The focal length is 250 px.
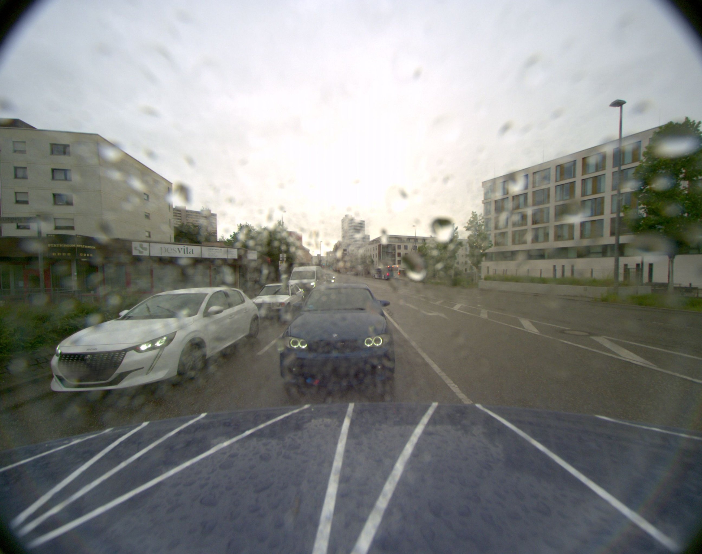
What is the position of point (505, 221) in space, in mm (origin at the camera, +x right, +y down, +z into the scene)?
(29865, -11277, 47959)

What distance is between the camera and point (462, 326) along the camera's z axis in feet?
25.4

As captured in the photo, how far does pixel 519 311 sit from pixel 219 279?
22.1m

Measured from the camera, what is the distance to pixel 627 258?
35.0 meters

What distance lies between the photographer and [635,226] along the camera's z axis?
37.6 ft

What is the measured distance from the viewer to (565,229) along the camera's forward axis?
4025cm

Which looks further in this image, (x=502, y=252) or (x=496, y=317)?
(x=502, y=252)

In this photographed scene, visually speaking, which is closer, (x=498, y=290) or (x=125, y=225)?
(x=498, y=290)

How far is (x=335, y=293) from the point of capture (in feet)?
16.8

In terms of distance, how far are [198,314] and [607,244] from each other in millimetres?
52233

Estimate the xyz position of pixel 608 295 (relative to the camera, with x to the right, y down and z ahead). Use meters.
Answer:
(12.71, 0.77, 12.26)

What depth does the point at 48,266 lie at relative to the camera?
55.8 ft

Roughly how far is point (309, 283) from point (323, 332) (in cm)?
1368

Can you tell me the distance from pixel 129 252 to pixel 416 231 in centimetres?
3895

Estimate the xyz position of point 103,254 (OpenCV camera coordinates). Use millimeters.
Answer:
(-14316, -1473, 14154)

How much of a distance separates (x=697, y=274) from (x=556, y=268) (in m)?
14.0

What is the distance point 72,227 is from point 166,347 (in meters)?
38.4

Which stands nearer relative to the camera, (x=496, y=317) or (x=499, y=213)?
(x=496, y=317)

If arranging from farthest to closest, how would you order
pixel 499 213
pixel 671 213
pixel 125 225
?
pixel 499 213, pixel 125 225, pixel 671 213

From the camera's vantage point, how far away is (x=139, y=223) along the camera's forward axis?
3425 centimetres

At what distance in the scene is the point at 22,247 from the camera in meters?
13.5

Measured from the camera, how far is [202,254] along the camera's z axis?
18000 mm

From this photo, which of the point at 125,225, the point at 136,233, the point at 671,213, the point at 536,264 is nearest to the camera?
the point at 671,213
